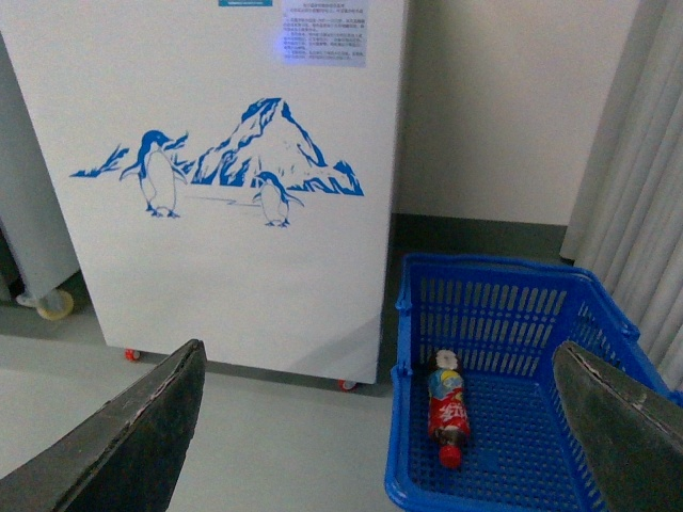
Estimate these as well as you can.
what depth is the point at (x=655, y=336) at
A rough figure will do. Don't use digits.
Seventy-seven centimetres
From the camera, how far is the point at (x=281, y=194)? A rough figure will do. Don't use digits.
Sixty-two centimetres
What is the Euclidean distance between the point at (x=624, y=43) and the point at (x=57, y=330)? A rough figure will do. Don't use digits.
One hundred forty centimetres
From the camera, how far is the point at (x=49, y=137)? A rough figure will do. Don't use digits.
Sixty-two centimetres
